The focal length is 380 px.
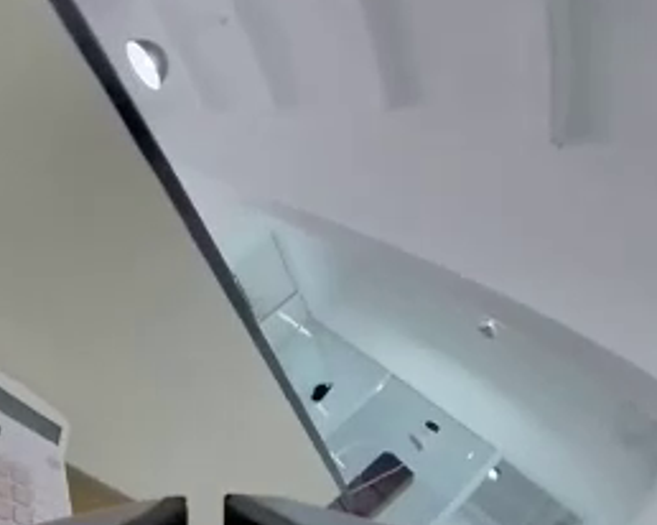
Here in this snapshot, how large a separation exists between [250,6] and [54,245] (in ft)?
12.965

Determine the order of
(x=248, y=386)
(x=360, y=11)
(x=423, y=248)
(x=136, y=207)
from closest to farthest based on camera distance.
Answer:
(x=136, y=207)
(x=248, y=386)
(x=423, y=248)
(x=360, y=11)

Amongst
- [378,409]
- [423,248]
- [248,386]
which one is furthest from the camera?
[378,409]

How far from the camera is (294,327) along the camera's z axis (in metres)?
4.385

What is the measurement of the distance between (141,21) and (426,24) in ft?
9.915

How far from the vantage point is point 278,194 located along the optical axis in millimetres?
3029

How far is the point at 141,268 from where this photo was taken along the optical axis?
30.3 cm

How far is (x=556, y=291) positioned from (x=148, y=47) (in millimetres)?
3584

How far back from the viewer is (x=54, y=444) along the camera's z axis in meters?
0.251

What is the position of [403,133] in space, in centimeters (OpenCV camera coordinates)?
(59.8, -98.8, 305.0)

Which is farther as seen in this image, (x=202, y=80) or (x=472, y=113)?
(x=202, y=80)

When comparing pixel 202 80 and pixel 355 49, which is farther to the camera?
pixel 202 80

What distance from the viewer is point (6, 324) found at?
0.747ft

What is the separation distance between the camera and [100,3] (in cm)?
362.0

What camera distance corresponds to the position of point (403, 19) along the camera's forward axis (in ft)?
9.004

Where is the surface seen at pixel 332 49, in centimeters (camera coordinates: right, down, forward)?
(10.4, -184.2, 326.2)

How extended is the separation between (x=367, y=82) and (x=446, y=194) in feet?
4.863

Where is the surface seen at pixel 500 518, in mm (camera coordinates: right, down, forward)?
(1589, 2083, 2919)

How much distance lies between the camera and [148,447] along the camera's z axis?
0.379m

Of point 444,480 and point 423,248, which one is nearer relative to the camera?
point 423,248

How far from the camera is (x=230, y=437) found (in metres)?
0.476

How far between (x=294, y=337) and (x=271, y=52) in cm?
302.5

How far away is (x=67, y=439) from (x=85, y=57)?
326mm
